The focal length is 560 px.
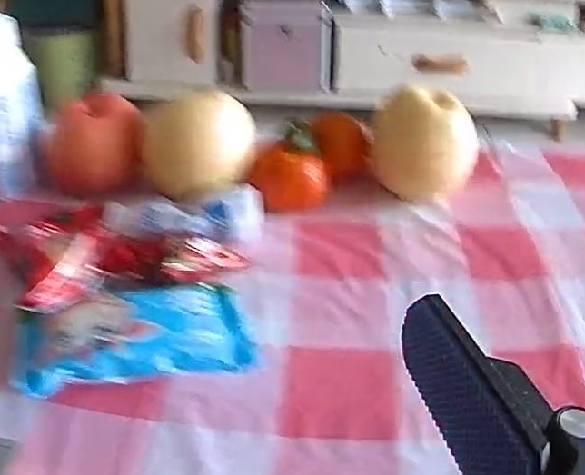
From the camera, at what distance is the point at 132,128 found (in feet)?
1.213

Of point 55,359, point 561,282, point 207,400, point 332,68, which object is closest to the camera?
point 55,359

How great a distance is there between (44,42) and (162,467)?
150.1 cm

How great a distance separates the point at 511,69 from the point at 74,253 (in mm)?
1365

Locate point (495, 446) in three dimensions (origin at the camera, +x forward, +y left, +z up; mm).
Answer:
(81, -34, -34)

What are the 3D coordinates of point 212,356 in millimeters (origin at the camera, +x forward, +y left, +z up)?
(244, 34, -54)

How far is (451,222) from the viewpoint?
37.8 cm

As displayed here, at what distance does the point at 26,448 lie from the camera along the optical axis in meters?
0.218

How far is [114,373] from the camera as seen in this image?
231 millimetres

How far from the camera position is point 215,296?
285 millimetres

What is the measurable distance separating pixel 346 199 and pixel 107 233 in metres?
0.175

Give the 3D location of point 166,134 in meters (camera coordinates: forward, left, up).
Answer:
(0.349, 0.081, 0.066)

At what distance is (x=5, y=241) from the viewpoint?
33.4cm

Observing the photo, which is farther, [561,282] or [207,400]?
[561,282]

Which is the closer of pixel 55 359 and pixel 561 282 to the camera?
pixel 55 359

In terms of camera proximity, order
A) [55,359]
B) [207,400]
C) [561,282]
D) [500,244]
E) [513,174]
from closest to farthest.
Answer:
[55,359], [207,400], [561,282], [500,244], [513,174]

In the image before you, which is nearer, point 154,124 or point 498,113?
point 154,124

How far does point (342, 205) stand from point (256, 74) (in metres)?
1.058

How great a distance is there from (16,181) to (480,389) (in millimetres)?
375

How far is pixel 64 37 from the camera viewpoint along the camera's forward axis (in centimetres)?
139.0

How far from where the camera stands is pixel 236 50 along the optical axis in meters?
1.393

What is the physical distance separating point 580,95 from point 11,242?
1514 mm

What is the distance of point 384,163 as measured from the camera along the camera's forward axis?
38.9cm
